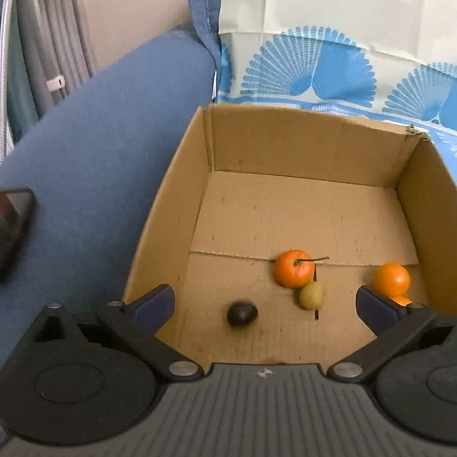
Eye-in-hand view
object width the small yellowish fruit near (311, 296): 25 millimetres
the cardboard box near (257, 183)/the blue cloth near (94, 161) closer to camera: the blue cloth
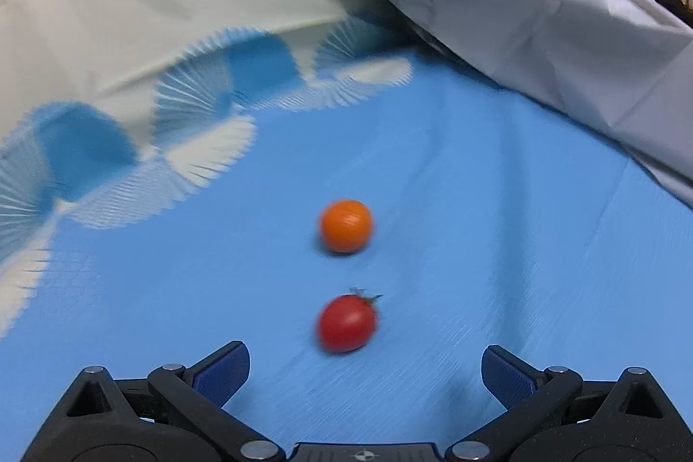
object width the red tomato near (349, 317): 31 millimetres
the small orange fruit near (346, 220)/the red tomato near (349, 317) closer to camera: the red tomato
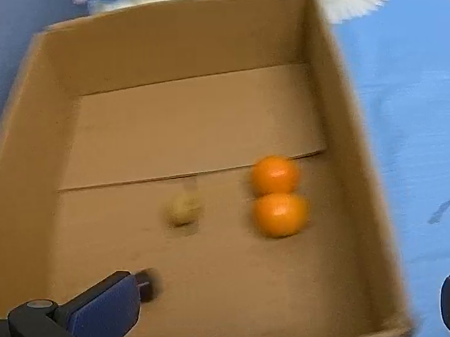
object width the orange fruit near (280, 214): 43 millimetres
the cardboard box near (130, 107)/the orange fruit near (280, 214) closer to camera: the orange fruit
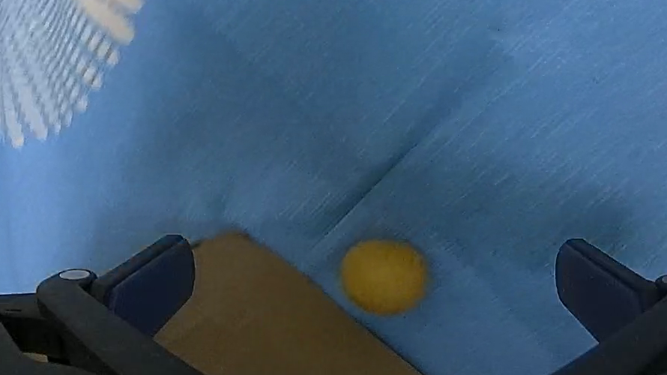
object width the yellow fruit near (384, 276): 30 millimetres
